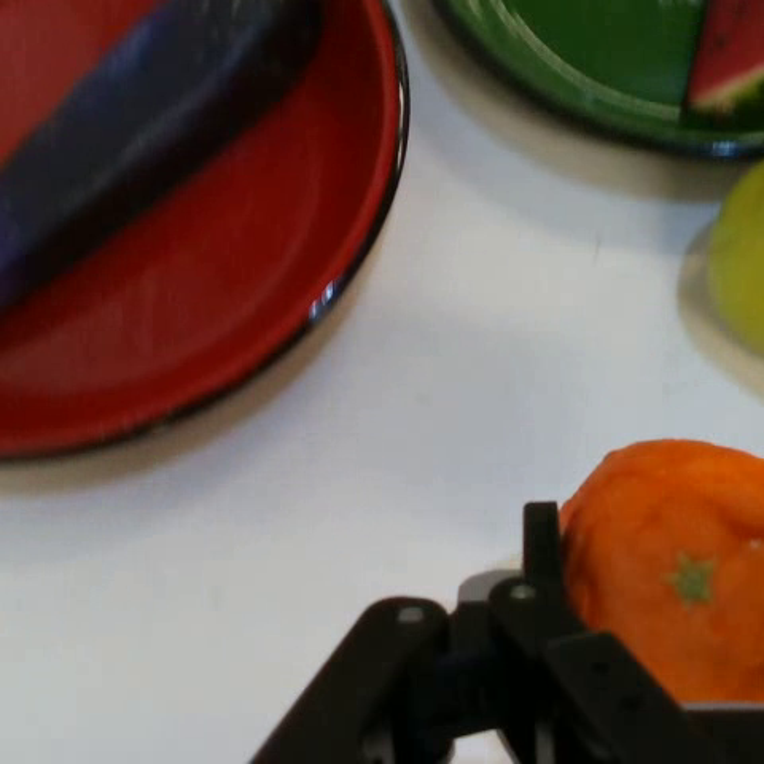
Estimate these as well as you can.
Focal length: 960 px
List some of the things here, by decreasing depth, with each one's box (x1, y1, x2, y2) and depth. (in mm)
1. red plate: [0, 0, 407, 458], 338 mm
2. dark purple eggplant: [0, 0, 322, 309], 319 mm

